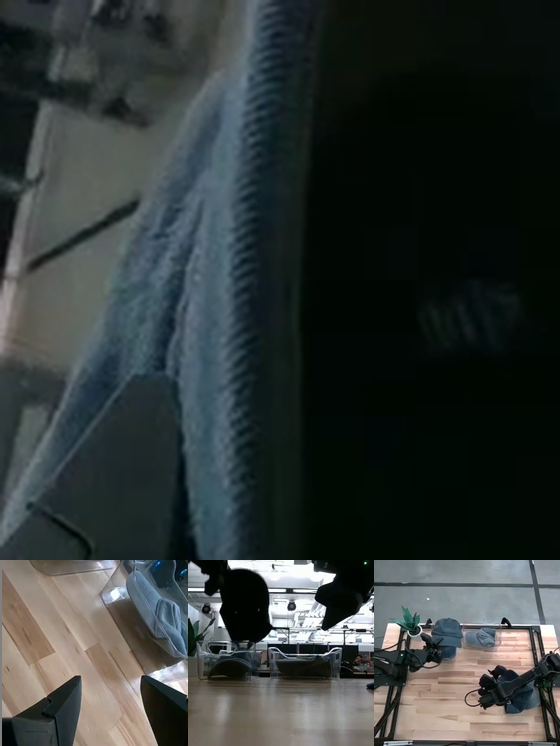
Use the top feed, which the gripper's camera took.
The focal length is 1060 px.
Where along the depth axis is the spot at (164, 70), counting from the camera? A rough figure will do. Use a full sentence.
=> Relative to the camera, the spot at (164, 70) sits at a depth of 365 centimetres.
I'm wondering how far the spot at (102, 506) is from the spot at (14, 258). A rough figure will do. Use a full sentence.
=> The segment joining the spot at (14, 258) and the spot at (102, 506) has a length of 501 centimetres.
what depth is the spot at (102, 506) at
A rough figure will do. Use a full sentence.
=> The camera sees the spot at (102, 506) at a depth of 7 centimetres.
